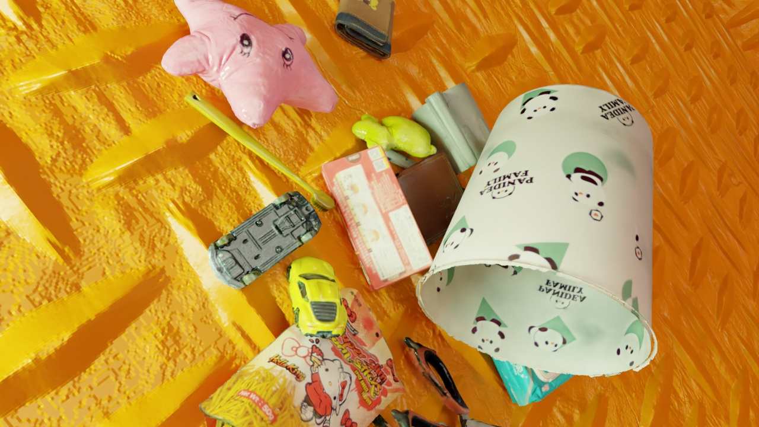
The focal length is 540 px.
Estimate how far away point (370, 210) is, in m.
0.603
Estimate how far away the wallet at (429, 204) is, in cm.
67.8
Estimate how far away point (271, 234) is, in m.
0.517
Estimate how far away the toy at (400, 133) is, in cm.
68.6
